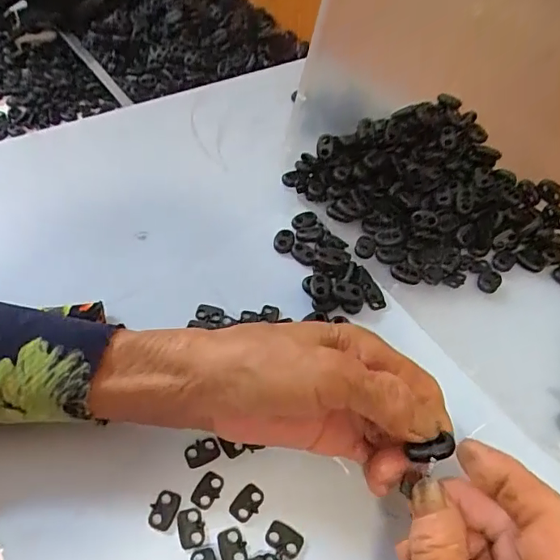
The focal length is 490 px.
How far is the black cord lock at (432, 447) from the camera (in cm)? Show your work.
Opposite edges: (406, 456), (455, 441)
Real size: about 2.3 cm
Apparent size = sqrt((455 - 406)^2 + (456 - 441)^2) = 51 px
Depth = focal length * real size / apparent size = 490 * 2.3 / 51 = 22.1 cm
